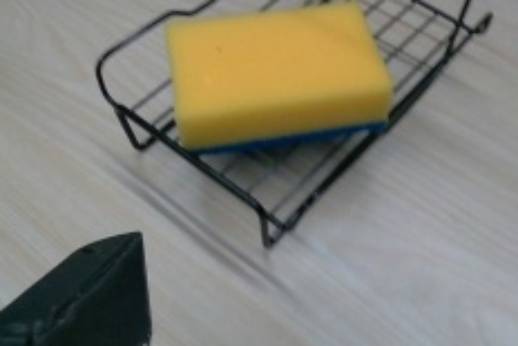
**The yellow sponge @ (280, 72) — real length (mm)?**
A ruler laid along the yellow sponge @ (280, 72) would read about 107 millimetres.

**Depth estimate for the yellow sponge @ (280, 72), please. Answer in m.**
The depth of the yellow sponge @ (280, 72) is 0.243 metres.

